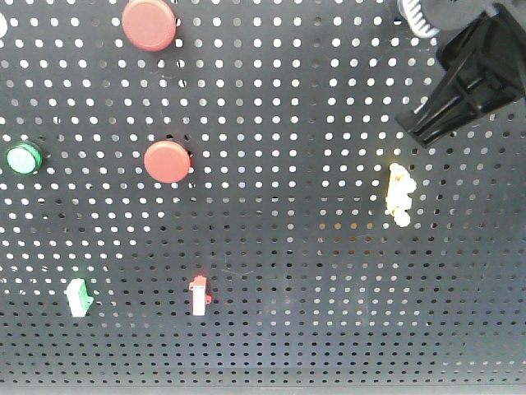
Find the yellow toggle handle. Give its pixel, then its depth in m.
(403, 183), 0.344 m
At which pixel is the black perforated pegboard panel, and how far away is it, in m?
(232, 204), 0.392 m
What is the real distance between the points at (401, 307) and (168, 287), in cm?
25.6
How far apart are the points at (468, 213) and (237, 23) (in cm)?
28.2
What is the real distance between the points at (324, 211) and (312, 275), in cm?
7.8
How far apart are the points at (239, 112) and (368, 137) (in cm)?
11.7
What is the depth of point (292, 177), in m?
0.379
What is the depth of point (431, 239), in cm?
41.2
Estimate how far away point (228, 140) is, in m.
0.362
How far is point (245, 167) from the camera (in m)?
0.373
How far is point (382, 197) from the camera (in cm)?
38.9
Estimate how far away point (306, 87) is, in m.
0.342
